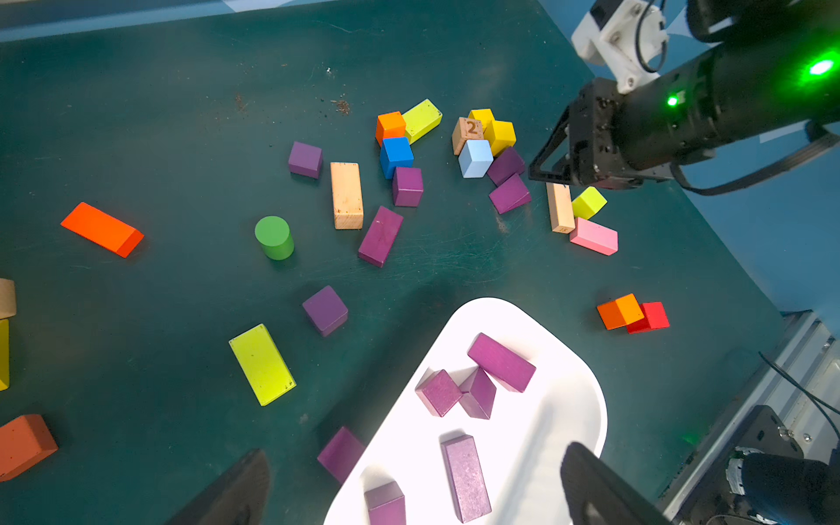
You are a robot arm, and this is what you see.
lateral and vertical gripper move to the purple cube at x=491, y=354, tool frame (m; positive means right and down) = [+0.077, +0.105]
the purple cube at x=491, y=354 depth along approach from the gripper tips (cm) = 17.1
